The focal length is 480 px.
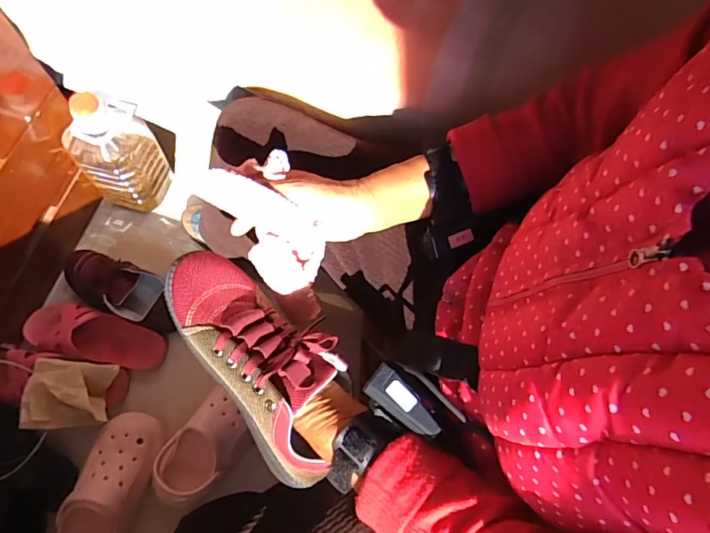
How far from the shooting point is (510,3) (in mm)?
537

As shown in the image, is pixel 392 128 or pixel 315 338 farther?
pixel 392 128

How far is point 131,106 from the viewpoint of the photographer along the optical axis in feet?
2.695

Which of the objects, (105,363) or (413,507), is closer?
(413,507)

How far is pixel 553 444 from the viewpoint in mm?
256

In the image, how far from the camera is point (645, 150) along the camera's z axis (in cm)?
22.4

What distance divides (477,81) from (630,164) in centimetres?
33.0

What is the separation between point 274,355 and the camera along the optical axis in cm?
40.8

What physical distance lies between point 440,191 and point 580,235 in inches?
7.51

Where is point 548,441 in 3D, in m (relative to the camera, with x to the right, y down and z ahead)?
(0.103, 0.093, 0.258)

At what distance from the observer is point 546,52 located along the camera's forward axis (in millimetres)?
531

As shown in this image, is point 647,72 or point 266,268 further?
point 266,268

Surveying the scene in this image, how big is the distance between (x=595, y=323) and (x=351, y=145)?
1.152 feet

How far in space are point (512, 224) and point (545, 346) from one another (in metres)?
0.176

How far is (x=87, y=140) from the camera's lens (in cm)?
78.5

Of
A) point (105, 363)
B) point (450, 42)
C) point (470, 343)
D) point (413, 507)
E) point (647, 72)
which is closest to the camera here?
point (647, 72)

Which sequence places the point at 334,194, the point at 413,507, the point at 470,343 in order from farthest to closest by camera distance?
the point at 334,194, the point at 470,343, the point at 413,507

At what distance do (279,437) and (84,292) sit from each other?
669 millimetres

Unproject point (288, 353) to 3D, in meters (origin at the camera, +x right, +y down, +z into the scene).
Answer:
(-0.057, 0.073, 0.403)

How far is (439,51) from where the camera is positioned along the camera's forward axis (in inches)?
20.51

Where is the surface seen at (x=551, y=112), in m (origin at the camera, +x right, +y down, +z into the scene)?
(0.167, -0.131, 0.415)

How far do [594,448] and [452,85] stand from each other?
1.350 ft

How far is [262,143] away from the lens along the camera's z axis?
0.517m
